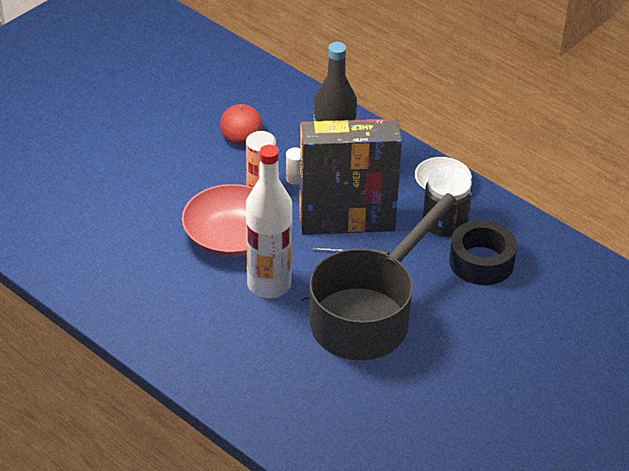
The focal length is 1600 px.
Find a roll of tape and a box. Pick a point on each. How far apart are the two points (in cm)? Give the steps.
Roll of tape: at (485, 239), depth ~ 281.6 cm
Box: at (349, 176), depth ~ 275.6 cm
Gap in the image plane ~ 26.5 cm
Depth gap = 281.6 - 275.6 = 6.0 cm
Total distance = sqrt(gap in the image plane**2 + depth gap**2) = sqrt(26.5**2 + 6.0**2) = 27.2 cm
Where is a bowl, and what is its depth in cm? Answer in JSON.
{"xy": [218, 220], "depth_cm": 286.3}
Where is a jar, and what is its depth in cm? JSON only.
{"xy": [453, 186], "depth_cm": 279.1}
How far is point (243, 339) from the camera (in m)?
2.661
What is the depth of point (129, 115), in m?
3.079
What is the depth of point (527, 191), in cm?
383.8
